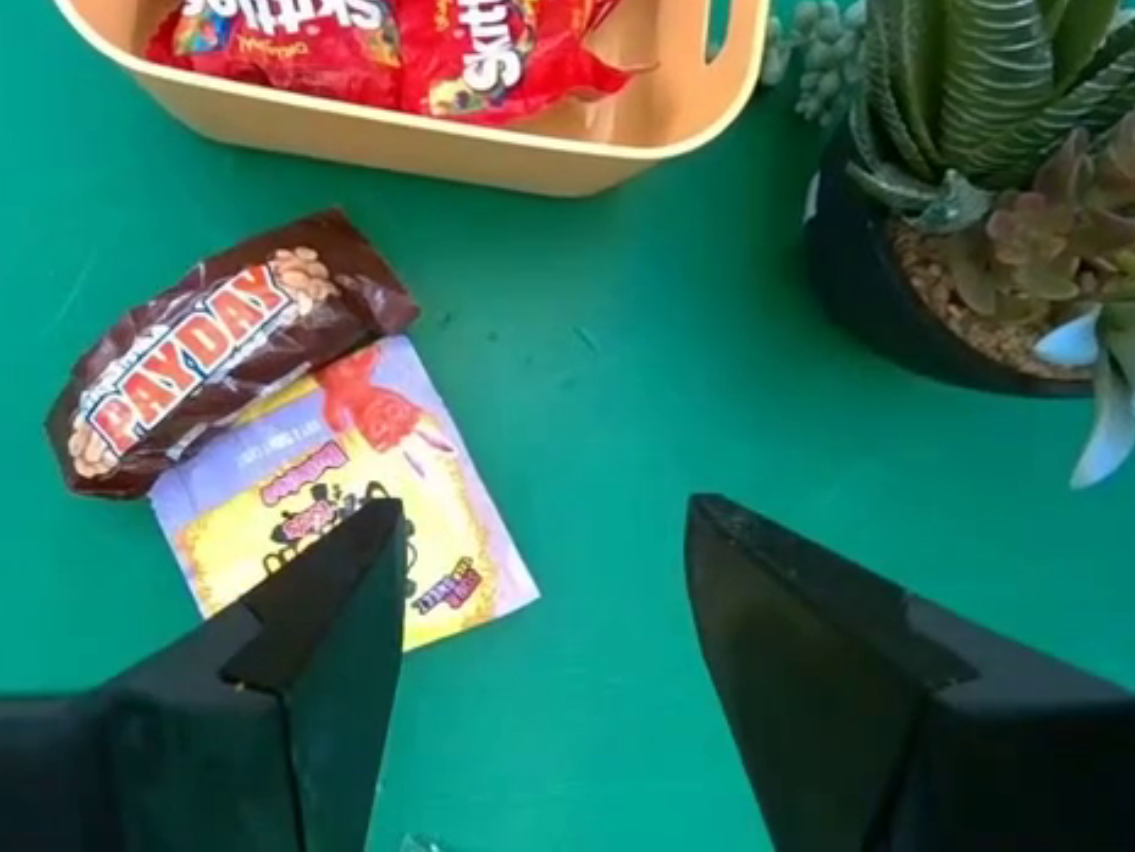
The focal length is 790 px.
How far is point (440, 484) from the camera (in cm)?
21.1
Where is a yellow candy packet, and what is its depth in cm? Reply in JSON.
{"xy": [347, 440], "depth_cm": 21.2}
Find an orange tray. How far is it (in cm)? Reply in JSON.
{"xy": [504, 159], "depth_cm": 18.3}
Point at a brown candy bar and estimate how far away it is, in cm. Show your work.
Location: (286, 301)
Opposite edges: (55, 451), (375, 249)
Span in the image = √((375 − 55)² + (451 − 249)²) = 378 px
Real span ≈ 9.5 cm
Distance = focal length × real span ÷ span in the image = 790 × 9.5 ÷ 378 = 19.9 cm
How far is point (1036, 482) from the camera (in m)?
0.244
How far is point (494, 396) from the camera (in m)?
0.223
